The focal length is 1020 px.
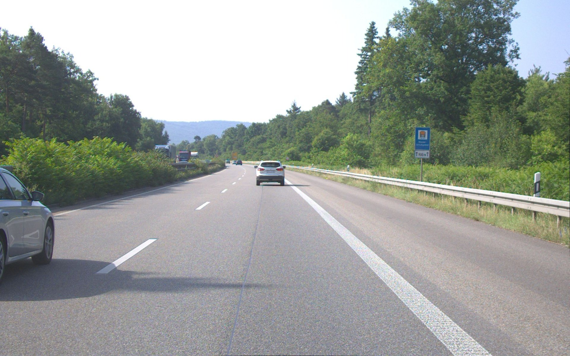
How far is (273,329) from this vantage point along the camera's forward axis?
9174 millimetres

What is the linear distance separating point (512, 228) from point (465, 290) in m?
11.4

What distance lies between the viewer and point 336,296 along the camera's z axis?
11.4 m

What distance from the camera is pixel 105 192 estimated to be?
40.3 m

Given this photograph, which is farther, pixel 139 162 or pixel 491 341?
pixel 139 162

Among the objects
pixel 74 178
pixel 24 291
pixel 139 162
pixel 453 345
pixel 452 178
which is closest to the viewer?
pixel 453 345

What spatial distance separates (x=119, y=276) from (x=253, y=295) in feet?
7.94

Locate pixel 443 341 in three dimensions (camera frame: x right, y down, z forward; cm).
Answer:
(136, 140, 862)

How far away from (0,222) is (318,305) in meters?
3.92

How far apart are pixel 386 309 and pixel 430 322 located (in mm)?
840

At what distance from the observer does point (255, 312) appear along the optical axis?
33.2 ft

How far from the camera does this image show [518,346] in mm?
8417

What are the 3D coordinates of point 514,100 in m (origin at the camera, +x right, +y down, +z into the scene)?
(16.92, -5.35, 74.46)

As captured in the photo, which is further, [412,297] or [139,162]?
[139,162]

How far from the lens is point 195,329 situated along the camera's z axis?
363 inches

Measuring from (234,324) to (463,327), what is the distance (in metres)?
2.10

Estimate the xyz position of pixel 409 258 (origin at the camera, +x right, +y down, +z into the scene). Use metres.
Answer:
(1.96, 1.31, 15.83)

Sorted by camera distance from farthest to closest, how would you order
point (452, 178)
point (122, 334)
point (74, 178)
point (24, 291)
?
point (452, 178), point (74, 178), point (24, 291), point (122, 334)

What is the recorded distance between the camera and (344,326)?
9.37 meters

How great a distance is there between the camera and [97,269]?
46.1ft

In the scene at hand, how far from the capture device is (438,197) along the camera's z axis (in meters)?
36.5

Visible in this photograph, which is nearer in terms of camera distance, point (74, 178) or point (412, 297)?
point (412, 297)

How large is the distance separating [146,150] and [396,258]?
152 feet
